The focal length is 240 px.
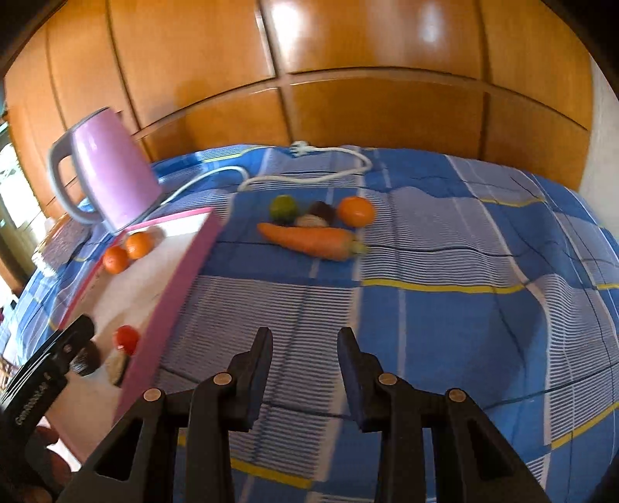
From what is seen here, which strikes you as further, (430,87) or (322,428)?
(430,87)

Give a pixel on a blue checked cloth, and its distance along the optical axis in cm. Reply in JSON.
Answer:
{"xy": [464, 310], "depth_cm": 16.0}

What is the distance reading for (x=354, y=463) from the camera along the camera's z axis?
0.102 m

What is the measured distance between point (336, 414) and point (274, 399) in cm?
4.1

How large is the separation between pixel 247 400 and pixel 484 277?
8.63 inches

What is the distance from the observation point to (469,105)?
0.281 meters

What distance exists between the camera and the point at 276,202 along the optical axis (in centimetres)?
26.4

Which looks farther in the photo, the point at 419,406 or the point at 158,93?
the point at 158,93

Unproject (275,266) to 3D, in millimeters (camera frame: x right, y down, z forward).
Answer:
(-28, -3, 230)

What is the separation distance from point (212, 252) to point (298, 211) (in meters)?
0.111

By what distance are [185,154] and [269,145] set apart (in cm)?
20.3

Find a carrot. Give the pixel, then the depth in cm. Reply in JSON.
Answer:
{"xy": [310, 240], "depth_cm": 21.8}

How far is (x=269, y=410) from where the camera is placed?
13.4 centimetres

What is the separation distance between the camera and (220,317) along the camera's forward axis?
19.4 centimetres

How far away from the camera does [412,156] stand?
1.126 feet

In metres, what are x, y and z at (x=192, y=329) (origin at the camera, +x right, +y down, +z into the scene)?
(-0.099, 0.052, 0.189)

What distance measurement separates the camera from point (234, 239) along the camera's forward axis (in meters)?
0.269

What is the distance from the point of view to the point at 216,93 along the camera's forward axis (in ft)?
1.172

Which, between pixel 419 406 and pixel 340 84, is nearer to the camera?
pixel 419 406
